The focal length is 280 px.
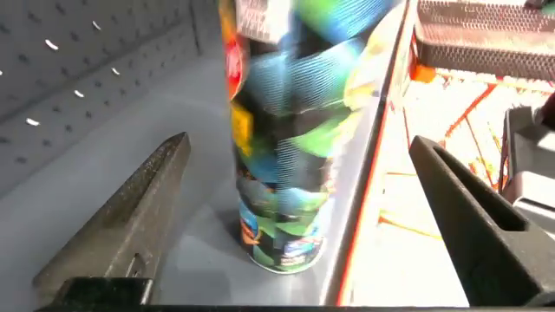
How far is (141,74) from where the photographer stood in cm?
36.4

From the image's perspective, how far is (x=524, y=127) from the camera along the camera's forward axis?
496mm

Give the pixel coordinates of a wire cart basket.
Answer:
(486,35)

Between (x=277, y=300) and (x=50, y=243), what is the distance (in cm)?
16.6

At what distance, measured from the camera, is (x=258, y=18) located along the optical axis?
0.08m

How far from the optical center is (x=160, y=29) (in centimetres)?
37.5

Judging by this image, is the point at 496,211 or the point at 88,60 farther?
the point at 88,60

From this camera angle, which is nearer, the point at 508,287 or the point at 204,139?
the point at 508,287

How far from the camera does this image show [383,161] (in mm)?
304

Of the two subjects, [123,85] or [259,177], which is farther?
[123,85]

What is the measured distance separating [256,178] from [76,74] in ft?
0.88

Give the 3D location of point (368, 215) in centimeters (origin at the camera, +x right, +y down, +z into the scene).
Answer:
(8.2, 4.9, 25.1)

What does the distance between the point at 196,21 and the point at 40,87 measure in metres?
0.25

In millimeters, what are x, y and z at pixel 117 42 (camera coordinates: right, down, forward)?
(-181, -135, 321)

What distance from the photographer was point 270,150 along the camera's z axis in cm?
11.5

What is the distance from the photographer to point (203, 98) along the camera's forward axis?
0.35 m

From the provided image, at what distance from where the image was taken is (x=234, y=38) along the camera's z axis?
0.09 meters

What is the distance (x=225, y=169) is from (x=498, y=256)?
0.22m

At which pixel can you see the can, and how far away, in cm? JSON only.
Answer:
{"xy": [287, 147], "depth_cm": 11.3}
